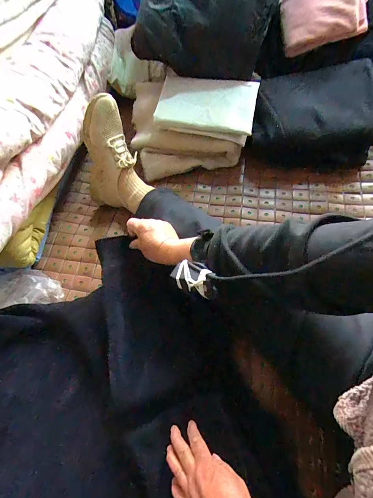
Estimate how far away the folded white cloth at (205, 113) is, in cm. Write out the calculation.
Edges: (158, 99), (253, 115)
Actual size ≈ 21.8 cm
Apparent size = sqrt((253 - 158)^2 + (115 - 99)^2) = 96 px
Focal length ≈ 270 px
Depth = focal length * actual size / apparent size = 270 * 21.8 / 96 = 61.3 cm
